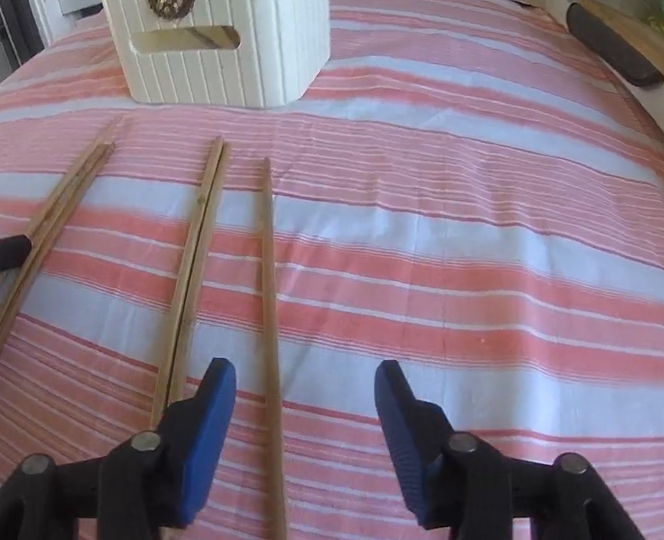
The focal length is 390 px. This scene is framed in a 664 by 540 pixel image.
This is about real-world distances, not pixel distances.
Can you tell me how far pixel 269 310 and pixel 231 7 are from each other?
0.188 meters

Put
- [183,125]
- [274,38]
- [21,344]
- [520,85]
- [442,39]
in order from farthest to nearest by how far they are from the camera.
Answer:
[442,39], [520,85], [183,125], [274,38], [21,344]

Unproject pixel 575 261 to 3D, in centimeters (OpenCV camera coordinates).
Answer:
(13.3, -0.4, 18.0)

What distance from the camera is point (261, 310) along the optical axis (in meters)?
0.163

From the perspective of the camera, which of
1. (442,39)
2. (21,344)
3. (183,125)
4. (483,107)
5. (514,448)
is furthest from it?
(442,39)

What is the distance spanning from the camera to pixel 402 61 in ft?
0.998

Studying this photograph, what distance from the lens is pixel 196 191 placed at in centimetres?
20.9

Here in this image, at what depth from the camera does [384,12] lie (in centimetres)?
40.5

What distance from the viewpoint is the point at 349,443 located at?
5.18 inches

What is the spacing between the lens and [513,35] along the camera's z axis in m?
0.387

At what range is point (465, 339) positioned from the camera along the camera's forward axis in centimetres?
15.6

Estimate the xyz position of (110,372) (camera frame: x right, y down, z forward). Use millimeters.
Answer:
(-95, 45, 143)

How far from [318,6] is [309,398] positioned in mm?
271

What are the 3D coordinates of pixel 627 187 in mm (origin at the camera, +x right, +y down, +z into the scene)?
(222, -59, 220)

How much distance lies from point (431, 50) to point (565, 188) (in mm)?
201

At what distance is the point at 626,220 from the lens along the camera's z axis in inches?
7.90

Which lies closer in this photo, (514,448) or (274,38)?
(514,448)

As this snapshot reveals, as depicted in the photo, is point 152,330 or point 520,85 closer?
point 152,330

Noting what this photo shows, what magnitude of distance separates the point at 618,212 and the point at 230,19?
0.931ft

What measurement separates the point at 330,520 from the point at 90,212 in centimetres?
20.9

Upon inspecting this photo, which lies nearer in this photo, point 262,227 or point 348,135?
point 262,227

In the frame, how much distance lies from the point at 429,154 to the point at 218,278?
147 millimetres

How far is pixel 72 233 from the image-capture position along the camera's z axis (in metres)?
0.189
